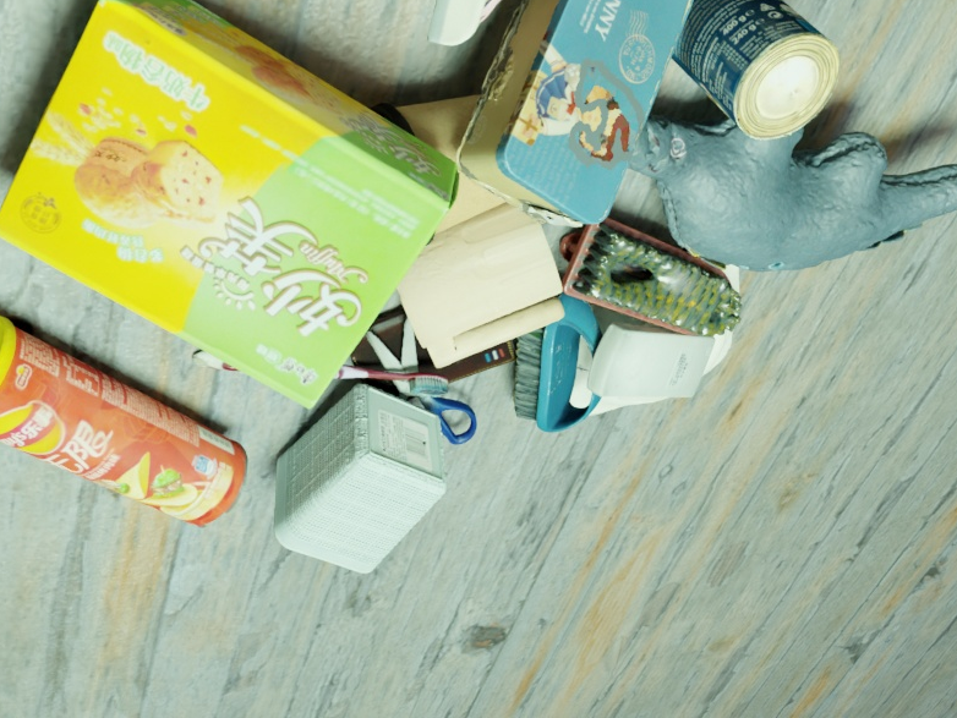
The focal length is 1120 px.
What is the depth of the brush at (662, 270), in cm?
85.0
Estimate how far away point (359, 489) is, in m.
0.804
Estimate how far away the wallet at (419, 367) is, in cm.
86.1
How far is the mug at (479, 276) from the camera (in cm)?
78.1
